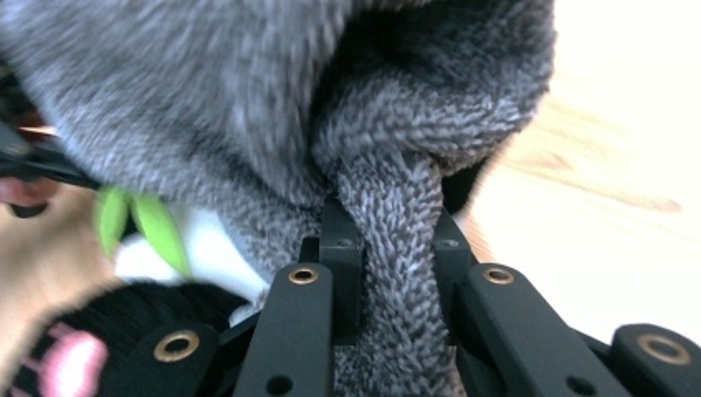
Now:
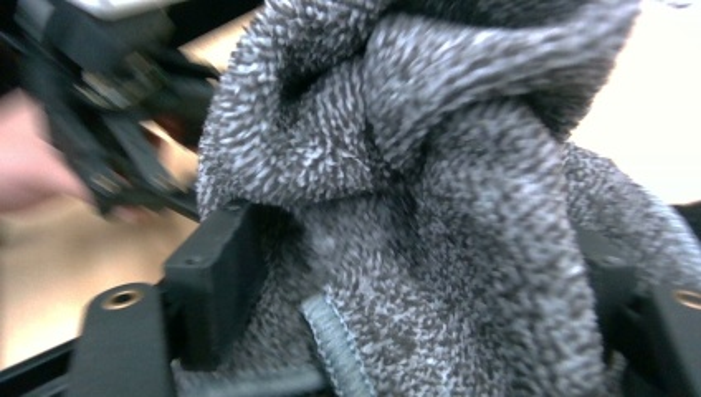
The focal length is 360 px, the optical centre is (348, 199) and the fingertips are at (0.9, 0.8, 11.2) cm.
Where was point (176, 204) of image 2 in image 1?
[39, 167]
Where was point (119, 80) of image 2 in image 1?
out of view
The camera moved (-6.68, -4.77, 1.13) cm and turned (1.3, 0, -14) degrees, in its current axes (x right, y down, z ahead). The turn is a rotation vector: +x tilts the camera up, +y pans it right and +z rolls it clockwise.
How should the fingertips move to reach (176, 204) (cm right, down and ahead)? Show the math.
In image 1: (39, 167)
Lens distortion: small
With the camera's turn undone = (39, 167) rotated by (-1.3, 0, 14) degrees = (56, 102)
Disparity in x = 56 − 176 = -120 px
Pixels from centre = 56 − 348 = -292 px
Depth = (focal length × move right − pixels from centre × move ahead) ÷ disparity = (360 × (-6.68) − (-292) × 1.13) ÷ (-120) = (-2404.8 − (-329.96)) ÷ (-120) = -2074.84 ÷ (-120) = 17.3 cm
Right of the camera = (x − centre x) × depth ÷ focal length = (176 − 348) × 17.3 ÷ 360 = -8.3 cm
Down from the camera = (y − centre y) × depth ÷ focal length = (204 − 199) × 17.3 ÷ 360 = 0.2 cm
Offset = (right, down, depth) − fingertips = (-8.3, 0.2, 17.3) − (0.9, 0.8, 11.2) = (-9.2, -0.6, 6.1) cm
Would closing now pinch that exact spot? no
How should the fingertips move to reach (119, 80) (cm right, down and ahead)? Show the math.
In image 1: out of view, so can't triangulate
Depth by eye ≈ 17.9 cm
Right of the camera = (x − centre x) × depth ÷ focal length = (119 − 348) × 17.9 ÷ 360 = -11.4 cm
Down from the camera = (y − centre y) × depth ÷ focal length = (80 − 199) × 17.9 ÷ 360 = -5.9 cm
Offset = (right, down, depth) − fingertips = (-11.4, -5.9, 17.9) − (0.9, 0.8, 11.2) = (-12.3, -6.7, 6.7) cm
Would closing now pinch that exact spot? no
